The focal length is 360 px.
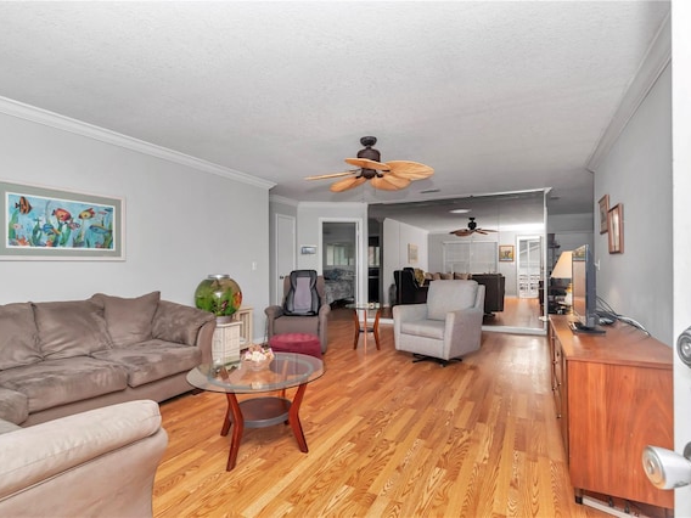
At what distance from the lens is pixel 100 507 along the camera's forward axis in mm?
1094

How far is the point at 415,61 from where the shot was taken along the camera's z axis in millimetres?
2233

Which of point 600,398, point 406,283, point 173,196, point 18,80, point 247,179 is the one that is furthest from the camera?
point 406,283

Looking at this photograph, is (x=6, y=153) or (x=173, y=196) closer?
(x=6, y=153)

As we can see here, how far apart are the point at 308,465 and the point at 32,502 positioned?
148cm

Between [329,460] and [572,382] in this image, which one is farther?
[329,460]

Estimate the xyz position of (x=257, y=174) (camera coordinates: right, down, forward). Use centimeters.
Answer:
(-124, -120, 509)

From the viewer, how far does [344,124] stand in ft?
10.7

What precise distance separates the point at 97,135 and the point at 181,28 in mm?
2080

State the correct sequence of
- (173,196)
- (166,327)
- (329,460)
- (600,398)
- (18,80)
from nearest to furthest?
(600,398), (329,460), (18,80), (166,327), (173,196)

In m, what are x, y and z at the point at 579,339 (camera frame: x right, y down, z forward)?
(1.39, 0.48, 2.06)

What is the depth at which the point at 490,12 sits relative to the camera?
1777 mm

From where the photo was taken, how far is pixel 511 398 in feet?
10.2

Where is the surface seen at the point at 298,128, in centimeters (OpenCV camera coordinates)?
(-44, -124, 338)

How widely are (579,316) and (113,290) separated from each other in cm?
409

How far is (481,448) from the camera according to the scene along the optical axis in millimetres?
2291

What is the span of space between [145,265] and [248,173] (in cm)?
189

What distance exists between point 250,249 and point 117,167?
2.00m

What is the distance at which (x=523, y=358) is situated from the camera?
4418 millimetres

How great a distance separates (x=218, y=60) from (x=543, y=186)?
17.4 feet

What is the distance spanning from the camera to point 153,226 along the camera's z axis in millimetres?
3960

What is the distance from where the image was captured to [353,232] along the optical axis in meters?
7.40
